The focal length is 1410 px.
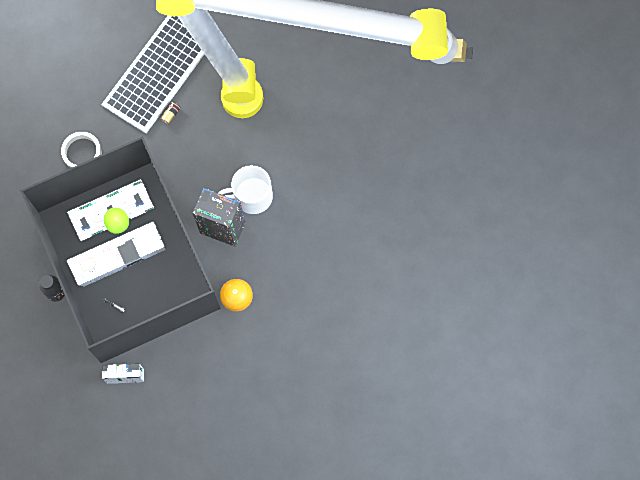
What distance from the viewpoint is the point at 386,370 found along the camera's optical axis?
320.3 centimetres

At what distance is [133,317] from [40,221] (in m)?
0.31

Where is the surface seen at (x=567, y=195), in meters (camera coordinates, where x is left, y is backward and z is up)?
(-0.582, -3.306, 0.105)

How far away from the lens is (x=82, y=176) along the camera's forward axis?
3.23 metres

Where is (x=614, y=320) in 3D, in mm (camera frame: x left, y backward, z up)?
(-675, -3224, -184)

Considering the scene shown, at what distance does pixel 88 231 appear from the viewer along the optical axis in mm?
3235

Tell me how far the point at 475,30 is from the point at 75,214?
106.0cm

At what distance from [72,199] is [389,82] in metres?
0.81

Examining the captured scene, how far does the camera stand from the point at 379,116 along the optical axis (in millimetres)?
3369

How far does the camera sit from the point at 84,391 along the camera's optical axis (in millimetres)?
3204

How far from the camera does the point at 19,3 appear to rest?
346.8 centimetres

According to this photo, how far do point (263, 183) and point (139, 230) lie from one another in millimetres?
349

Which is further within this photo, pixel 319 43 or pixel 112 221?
pixel 319 43

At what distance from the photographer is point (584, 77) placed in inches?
133.29

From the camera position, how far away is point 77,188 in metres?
3.29

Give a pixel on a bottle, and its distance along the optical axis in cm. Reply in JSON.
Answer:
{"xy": [51, 288], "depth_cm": 318.3}
